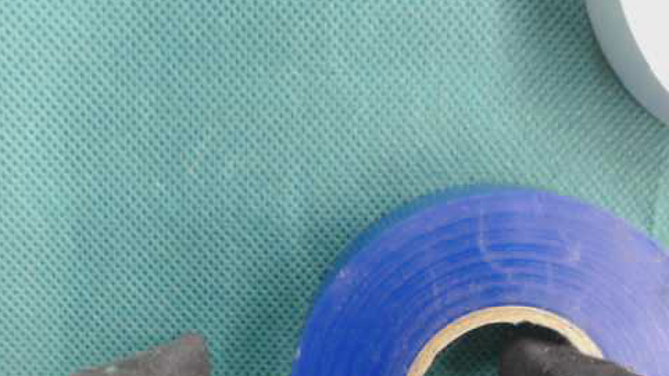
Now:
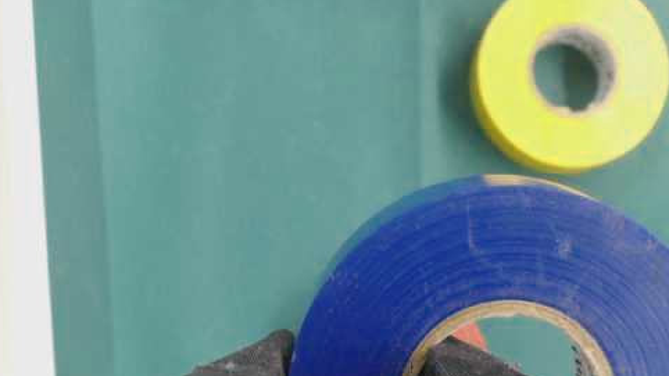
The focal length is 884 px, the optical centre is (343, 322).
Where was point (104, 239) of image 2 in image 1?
out of view
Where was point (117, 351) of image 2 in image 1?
out of view
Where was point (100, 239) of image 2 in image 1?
out of view
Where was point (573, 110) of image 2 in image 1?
out of view
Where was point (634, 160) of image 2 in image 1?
out of view
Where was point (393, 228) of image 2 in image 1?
moved
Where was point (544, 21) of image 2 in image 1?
out of view
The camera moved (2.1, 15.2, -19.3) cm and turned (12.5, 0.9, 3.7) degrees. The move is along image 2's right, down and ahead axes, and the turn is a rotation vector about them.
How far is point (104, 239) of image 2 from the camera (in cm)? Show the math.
Same point in image 1: out of view, so can't triangulate
Depth by eye ≈ 34.7 cm
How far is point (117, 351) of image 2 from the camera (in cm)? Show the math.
Same point in image 1: out of view, so can't triangulate
Depth by eye ≈ 34.8 cm
